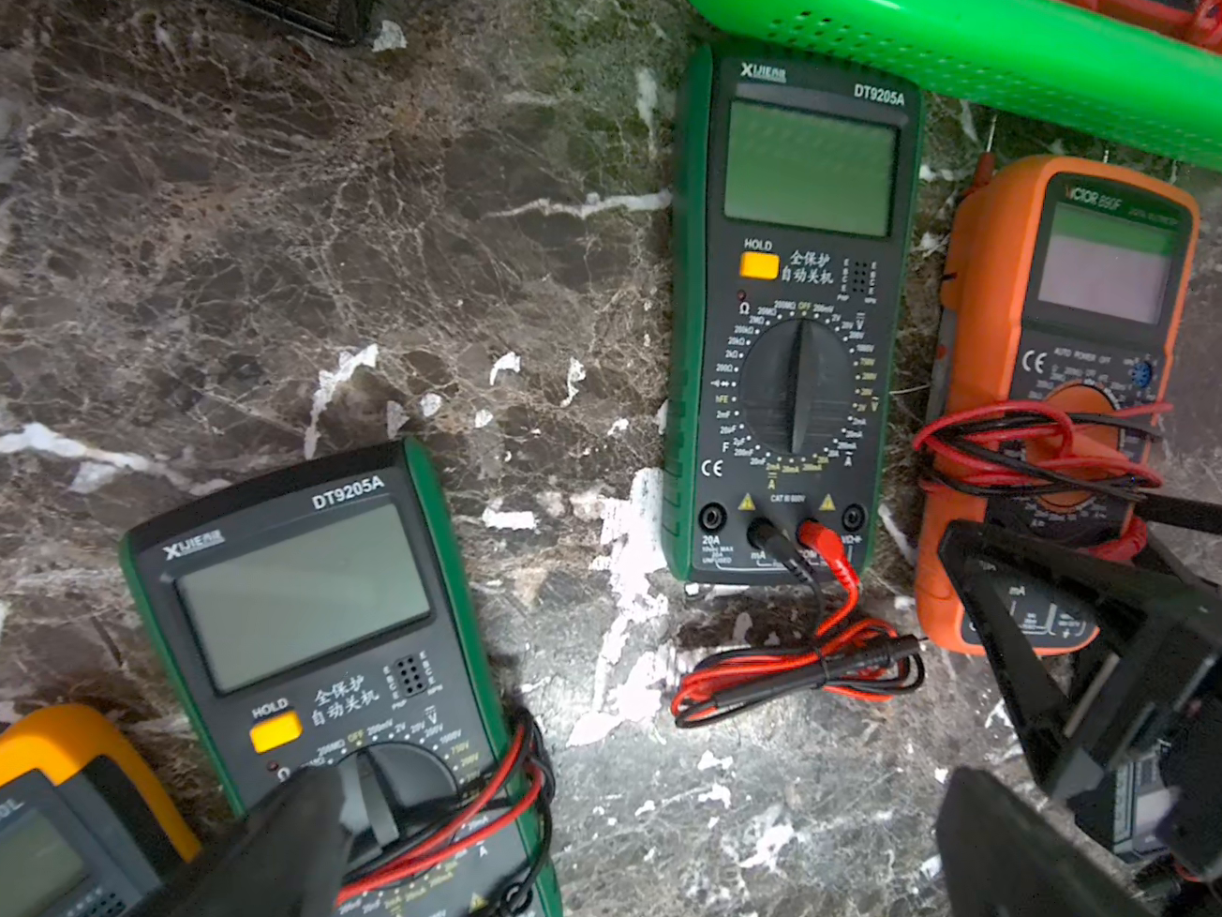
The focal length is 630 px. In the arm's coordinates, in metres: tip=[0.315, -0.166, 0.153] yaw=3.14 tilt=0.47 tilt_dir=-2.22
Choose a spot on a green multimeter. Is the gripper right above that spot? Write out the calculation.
Green multimeter: at (794, 323)
Where the gripper would land: (525, 555)
Error right in the image ≈ 0.089 m
Error up in the image ≈ 0.077 m
Image right, in the arm's axes = (cos(yaw), sin(yaw)) = (cos(3.14), sin(3.14)) = (-1.000, 0.002)
Image up, in the arm's axes = (-sin(yaw), cos(yaw)) = (-0.002, -1.000)
Move = error right × image right + error up × image up = 0.089 × (-1.000, 0.002) + 0.077 × (-0.002, -1.000) = (-0.089, -0.077) m
Target = tip + move = (0.315, -0.166) + (-0.089, -0.077) = (0.226, -0.243) m
Length of the move = √((-0.089)² + (-0.077)²) = 0.118 m
Lined up (within 0.02 m)? 0.118 ≥ 0.02, so no
